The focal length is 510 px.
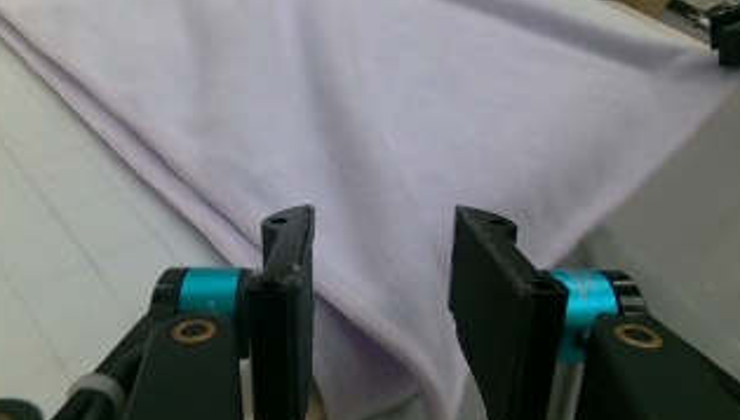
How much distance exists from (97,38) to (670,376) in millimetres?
239

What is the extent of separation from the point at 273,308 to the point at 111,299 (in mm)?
86

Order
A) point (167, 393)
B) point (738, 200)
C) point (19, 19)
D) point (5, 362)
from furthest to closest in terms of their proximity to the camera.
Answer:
point (738, 200)
point (19, 19)
point (5, 362)
point (167, 393)

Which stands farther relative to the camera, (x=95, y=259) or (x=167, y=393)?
(x=95, y=259)

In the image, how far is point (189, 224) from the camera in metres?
0.161

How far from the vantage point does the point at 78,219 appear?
151 mm

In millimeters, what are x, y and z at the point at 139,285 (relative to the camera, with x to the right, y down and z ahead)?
(-66, 21, 140)

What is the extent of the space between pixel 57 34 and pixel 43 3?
0.101ft

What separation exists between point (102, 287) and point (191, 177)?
0.049 m

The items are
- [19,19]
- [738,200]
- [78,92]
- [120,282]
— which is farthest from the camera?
[738,200]

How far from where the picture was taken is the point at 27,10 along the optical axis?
0.727 feet

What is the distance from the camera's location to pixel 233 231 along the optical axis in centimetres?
16.1

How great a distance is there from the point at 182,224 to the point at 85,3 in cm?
15.0

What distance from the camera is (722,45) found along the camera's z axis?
31.9cm

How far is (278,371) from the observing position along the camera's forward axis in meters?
0.073

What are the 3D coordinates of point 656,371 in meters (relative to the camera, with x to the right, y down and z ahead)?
(0.036, 0.021, 0.067)

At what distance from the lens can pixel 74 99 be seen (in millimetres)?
188

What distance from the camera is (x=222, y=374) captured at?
6.0cm

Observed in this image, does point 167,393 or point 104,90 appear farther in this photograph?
point 104,90

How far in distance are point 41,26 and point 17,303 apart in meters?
0.145

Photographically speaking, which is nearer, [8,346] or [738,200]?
[8,346]

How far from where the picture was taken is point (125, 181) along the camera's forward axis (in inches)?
6.57

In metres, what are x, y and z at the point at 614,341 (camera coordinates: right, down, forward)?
(0.033, 0.018, 0.071)
